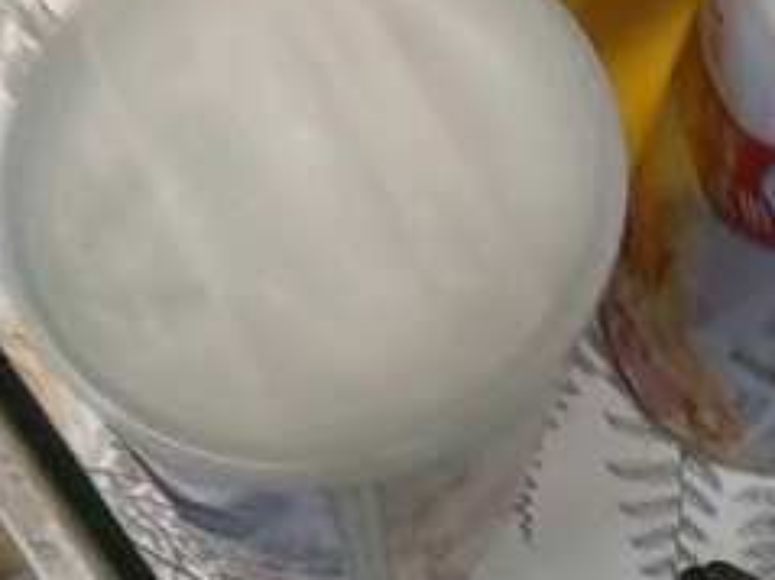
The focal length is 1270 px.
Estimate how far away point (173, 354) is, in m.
0.128
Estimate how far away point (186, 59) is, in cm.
13.4
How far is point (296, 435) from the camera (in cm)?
12.7
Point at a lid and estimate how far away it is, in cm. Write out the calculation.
Position in the image: (312, 157)
Edge pixels: (1, 192), (624, 192)
Size in the image = 624 - 1 = 623 px
True size ≈ 6.5 cm
Depth = focal length · true size / size in the image = 1270 · 6.5 / 623 = 13.3 cm
